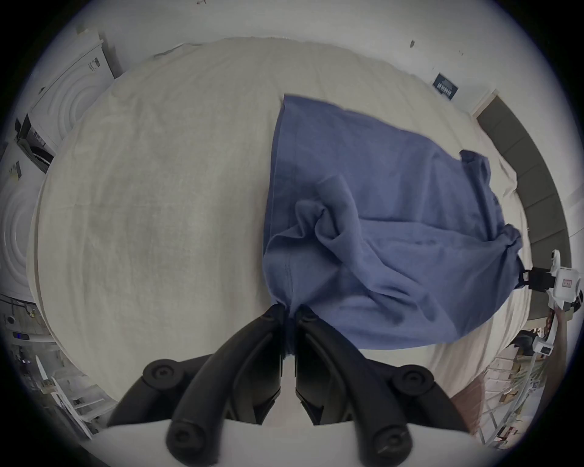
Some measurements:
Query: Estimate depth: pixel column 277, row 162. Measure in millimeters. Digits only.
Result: 175
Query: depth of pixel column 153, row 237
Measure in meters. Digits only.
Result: 0.142
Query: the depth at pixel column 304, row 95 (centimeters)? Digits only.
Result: 22.2
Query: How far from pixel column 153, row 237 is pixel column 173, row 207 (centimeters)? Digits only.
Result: 3.9
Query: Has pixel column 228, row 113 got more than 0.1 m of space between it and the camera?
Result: Yes
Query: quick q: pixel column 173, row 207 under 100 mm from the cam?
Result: No
